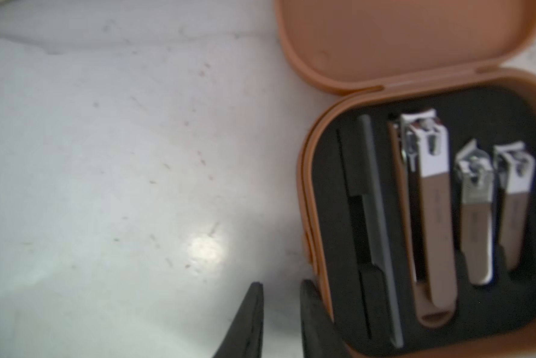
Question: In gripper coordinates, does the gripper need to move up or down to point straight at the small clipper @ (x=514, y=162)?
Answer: up

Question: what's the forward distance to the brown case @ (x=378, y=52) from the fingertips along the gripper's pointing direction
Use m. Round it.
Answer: 0.04

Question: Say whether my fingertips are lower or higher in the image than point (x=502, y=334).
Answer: higher

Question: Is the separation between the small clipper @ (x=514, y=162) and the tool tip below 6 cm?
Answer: no

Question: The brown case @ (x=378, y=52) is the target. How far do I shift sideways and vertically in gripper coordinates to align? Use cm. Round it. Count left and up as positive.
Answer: [-4, 9]

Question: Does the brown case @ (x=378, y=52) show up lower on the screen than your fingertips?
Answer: no

